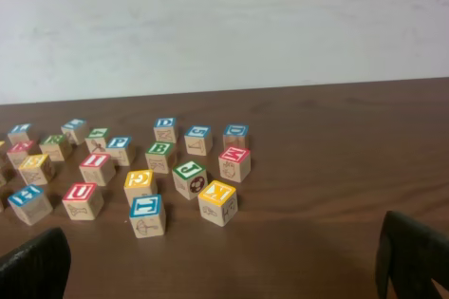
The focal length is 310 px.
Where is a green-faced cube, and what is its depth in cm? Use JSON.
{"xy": [190, 174], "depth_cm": 35.2}
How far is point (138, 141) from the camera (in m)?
0.485
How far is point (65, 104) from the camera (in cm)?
64.8
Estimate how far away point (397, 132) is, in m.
0.435
